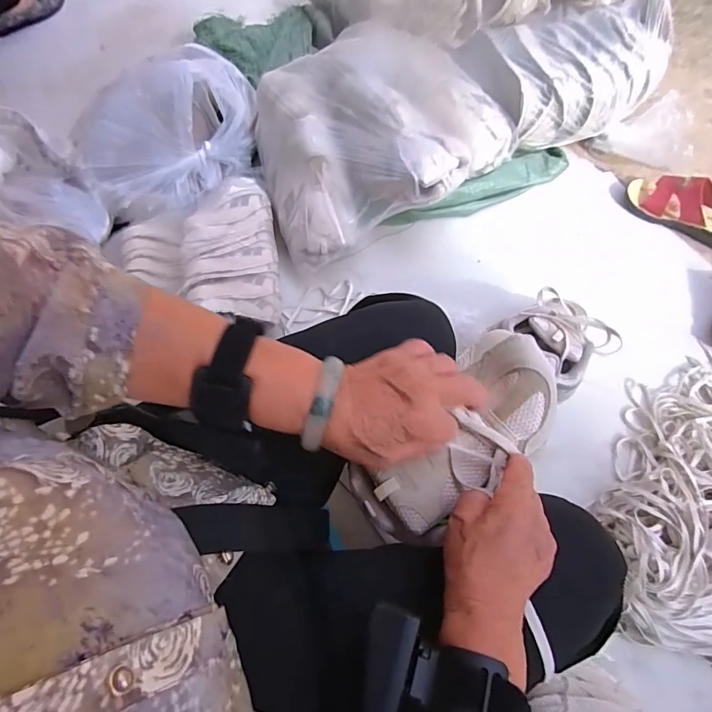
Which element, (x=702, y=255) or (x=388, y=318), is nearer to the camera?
(x=388, y=318)

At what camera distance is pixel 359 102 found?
0.805 m

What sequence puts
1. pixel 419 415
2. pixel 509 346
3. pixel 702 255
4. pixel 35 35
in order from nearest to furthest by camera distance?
pixel 419 415 < pixel 509 346 < pixel 702 255 < pixel 35 35

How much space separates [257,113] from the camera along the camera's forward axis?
91.8cm

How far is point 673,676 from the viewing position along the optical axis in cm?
64.2

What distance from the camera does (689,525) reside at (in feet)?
2.139

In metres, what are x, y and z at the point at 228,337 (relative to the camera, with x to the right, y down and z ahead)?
(-0.082, -0.011, 0.291)

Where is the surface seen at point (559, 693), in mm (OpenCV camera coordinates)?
(203, 337, 431)

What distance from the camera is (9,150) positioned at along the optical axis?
744mm

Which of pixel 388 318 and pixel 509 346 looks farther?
pixel 388 318

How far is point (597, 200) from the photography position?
94.8 cm

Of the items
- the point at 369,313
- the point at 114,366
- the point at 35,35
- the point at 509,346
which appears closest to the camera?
the point at 114,366

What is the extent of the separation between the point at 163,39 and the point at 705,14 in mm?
1348

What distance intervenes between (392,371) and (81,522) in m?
0.197

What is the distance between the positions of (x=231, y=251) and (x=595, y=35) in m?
0.788

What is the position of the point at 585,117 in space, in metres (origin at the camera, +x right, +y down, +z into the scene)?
(0.439, -0.453, 0.889)

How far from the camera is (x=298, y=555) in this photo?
341 mm

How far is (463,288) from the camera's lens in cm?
86.9

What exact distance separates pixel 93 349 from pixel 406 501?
0.822 feet

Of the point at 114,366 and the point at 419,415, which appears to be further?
the point at 419,415

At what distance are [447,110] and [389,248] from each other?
264 mm

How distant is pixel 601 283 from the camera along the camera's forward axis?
34.97 inches

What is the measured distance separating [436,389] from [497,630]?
148 millimetres
